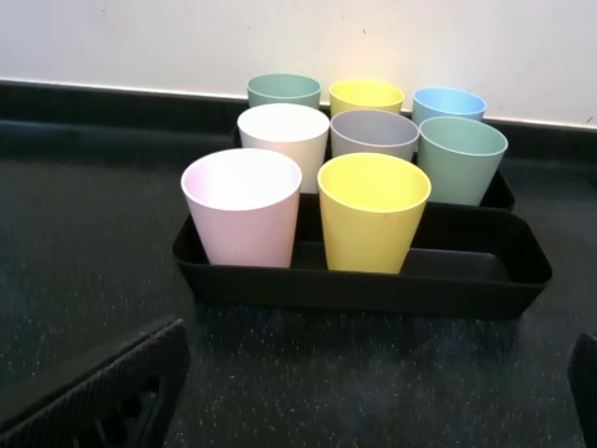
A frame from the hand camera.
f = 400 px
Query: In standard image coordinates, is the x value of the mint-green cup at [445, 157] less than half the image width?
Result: No
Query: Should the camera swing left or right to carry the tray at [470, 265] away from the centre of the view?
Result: Left
